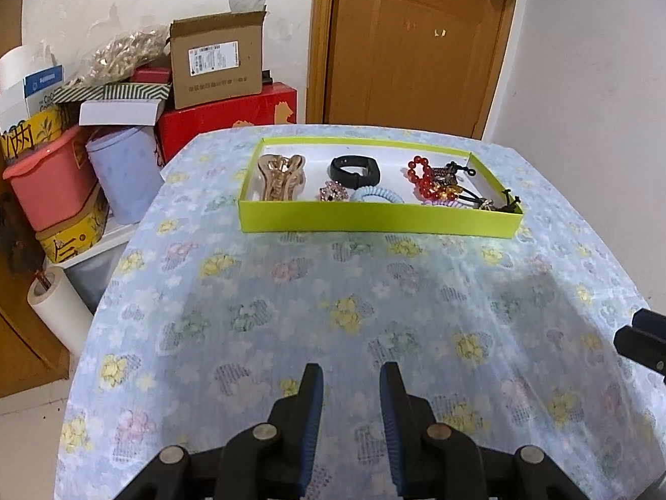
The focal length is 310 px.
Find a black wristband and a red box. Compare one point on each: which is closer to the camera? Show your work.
Black wristband: pixel (352, 180), depth ~ 31.5 cm
Red box: pixel (273, 105), depth ~ 74.0 cm
Depths: 31.5 < 74.0
Closer to the camera: black wristband
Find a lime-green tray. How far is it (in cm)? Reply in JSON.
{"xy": [257, 214], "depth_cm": 25.1}
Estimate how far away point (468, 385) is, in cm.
18.5
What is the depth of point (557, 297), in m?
0.250
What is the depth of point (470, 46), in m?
0.924
